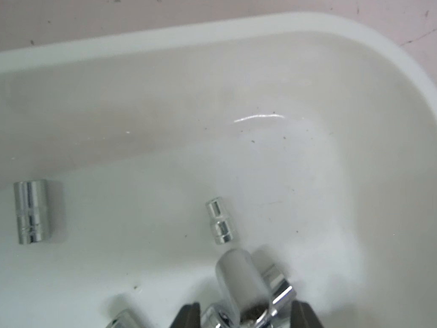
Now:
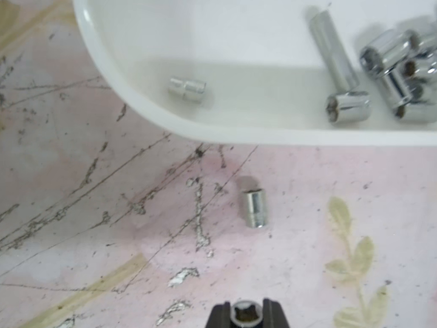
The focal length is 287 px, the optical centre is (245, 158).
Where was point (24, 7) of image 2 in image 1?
out of view
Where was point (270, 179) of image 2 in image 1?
out of view
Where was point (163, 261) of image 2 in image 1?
out of view
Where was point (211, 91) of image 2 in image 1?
out of view
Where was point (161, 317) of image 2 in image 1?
out of view
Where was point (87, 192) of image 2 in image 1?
out of view
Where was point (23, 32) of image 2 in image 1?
out of view
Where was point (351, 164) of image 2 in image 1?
out of view
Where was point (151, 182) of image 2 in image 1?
out of view
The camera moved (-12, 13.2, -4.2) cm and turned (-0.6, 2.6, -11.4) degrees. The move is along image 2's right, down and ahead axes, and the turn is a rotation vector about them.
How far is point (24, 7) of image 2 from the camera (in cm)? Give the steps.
Match in image 1: out of view, so can't triangulate
Depth ≈ 14.9 cm
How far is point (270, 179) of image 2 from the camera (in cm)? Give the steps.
Match in image 1: out of view, so can't triangulate
Depth ≈ 17.3 cm
